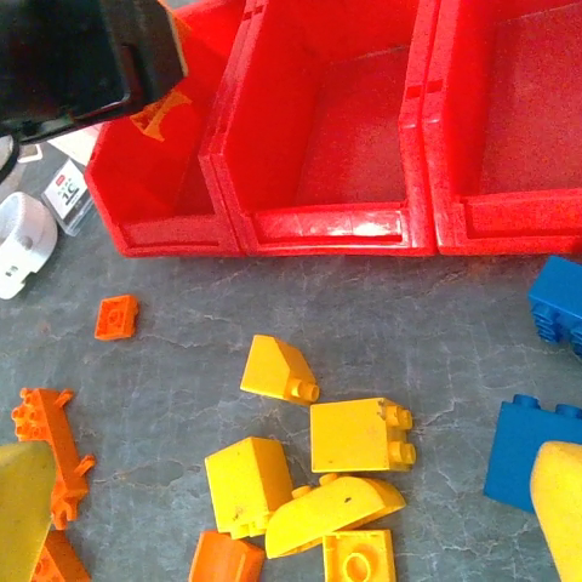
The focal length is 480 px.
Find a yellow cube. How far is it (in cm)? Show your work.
Pixel: (357, 435)
Endpoints: (310, 436), (405, 433)
Apparent size = √((405 − 310)² + (436 − 433)²) = 95 px
True size ≈ 4.6 cm
Depth = focal length × true size ÷ apparent size = 480 × 4.6 ÷ 95 = 23.2 cm
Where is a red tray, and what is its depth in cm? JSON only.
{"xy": [301, 157], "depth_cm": 32.6}
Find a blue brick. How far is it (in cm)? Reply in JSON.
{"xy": [581, 306], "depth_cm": 17.7}
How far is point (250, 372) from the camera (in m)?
0.26
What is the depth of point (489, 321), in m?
0.24
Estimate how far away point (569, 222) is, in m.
0.20
